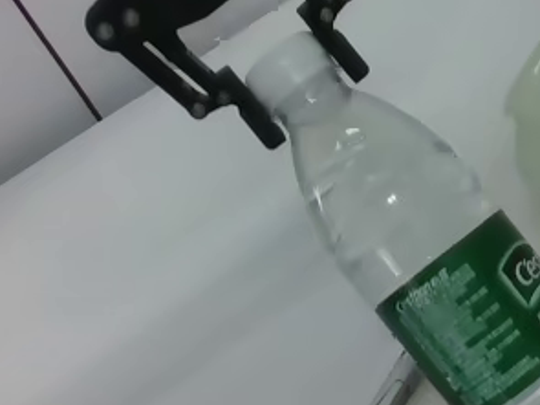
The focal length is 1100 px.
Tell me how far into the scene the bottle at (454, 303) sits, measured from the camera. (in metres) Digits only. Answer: 0.359
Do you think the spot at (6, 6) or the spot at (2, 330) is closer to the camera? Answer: spot at (2, 330)
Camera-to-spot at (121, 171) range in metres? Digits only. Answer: 0.795
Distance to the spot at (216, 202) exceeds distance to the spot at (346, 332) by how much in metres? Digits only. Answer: 0.165
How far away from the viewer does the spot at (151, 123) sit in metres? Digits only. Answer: 0.840
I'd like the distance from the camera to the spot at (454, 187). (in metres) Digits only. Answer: 0.368
